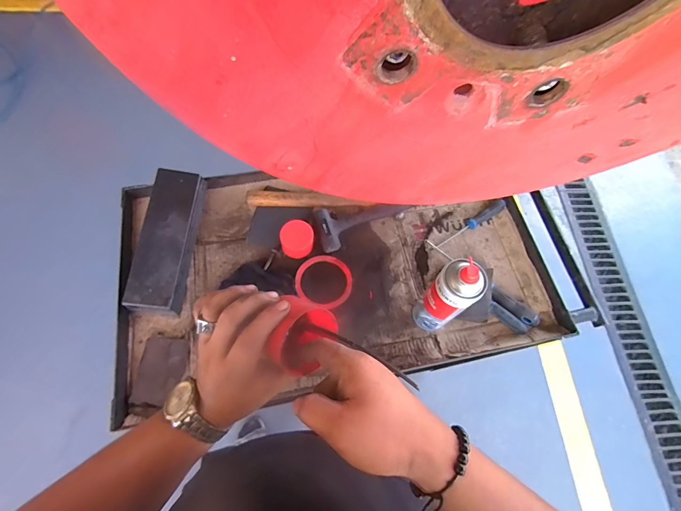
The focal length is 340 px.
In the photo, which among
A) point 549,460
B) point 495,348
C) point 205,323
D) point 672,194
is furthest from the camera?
point 672,194

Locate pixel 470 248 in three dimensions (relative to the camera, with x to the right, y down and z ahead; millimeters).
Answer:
(272, -14, 719)

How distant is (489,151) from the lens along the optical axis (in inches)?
7.22

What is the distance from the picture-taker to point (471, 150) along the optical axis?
0.596ft

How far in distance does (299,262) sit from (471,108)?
0.565 metres

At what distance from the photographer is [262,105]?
14.7 cm

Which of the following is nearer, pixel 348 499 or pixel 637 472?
pixel 348 499

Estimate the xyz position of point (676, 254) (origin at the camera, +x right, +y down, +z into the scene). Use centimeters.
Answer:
(158.7, -0.3, 162.9)

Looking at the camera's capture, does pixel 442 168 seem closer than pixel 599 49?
No

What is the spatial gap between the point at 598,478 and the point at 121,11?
1.686 m

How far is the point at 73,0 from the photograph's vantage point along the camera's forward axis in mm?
106

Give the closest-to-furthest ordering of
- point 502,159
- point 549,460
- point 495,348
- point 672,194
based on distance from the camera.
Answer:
1. point 502,159
2. point 495,348
3. point 549,460
4. point 672,194

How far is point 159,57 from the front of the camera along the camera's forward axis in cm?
12.4

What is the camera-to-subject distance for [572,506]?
1194 millimetres

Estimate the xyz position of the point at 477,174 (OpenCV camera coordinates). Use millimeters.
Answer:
(80, -48, 202)

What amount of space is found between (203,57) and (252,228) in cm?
61.1

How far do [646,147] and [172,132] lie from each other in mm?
2623

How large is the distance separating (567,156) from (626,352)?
172.1 centimetres

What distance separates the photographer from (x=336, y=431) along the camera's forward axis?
239 millimetres

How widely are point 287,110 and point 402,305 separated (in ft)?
1.844

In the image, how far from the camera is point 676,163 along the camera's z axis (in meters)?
1.851

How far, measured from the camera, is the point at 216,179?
0.732 m
